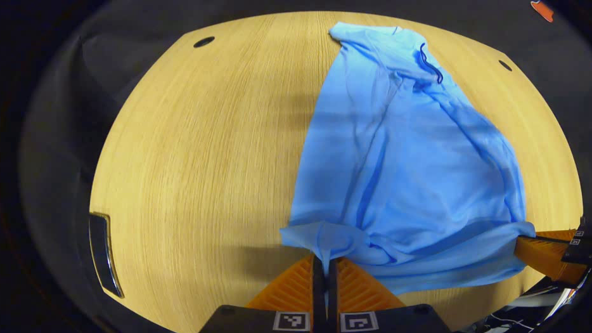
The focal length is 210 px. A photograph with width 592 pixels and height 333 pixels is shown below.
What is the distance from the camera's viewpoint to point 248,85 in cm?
27.3

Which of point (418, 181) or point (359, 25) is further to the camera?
point (359, 25)

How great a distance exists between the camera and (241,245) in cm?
17.5

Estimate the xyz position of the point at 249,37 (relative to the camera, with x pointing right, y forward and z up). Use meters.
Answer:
(-0.117, 0.358, 0.325)

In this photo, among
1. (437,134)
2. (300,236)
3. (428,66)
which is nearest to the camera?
(300,236)

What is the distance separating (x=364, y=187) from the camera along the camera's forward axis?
0.176 metres

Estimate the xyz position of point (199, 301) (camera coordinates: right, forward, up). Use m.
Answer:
(-0.110, 0.150, -0.157)

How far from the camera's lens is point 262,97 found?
25.5cm

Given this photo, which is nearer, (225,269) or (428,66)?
(225,269)

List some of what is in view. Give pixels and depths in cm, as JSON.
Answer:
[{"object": "wooden table", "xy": [205, 148], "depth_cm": 22.8}, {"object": "blue shirt", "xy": [407, 162], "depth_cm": 18.2}]

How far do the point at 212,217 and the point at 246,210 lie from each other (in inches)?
1.55

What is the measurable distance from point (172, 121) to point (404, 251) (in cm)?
34.5

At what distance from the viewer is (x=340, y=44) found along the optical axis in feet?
1.007

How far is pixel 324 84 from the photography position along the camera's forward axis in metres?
0.253

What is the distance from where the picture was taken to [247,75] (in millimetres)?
285

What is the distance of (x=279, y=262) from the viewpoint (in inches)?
6.47

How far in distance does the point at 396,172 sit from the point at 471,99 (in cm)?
24.6

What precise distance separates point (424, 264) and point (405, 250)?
0.085 feet
